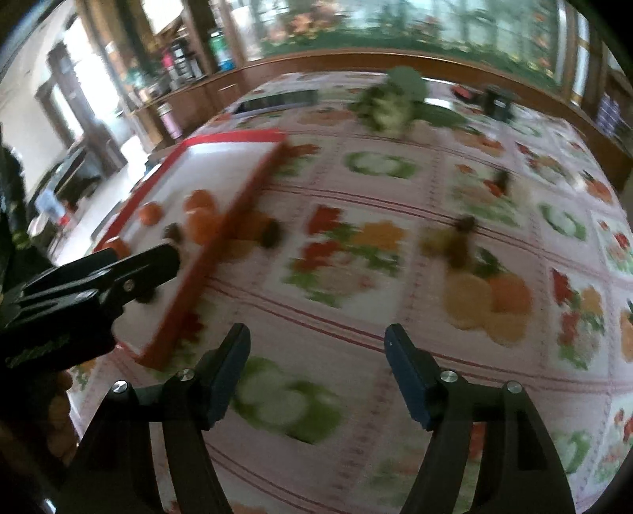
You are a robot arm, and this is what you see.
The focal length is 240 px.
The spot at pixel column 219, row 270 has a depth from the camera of 8.1 in.
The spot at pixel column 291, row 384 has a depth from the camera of 5.8 in.
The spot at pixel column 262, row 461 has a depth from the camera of 4.6 in.
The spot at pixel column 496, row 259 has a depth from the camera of 6.5 in.
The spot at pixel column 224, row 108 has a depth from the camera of 46.7 in.
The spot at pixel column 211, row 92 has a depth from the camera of 42.3 in.
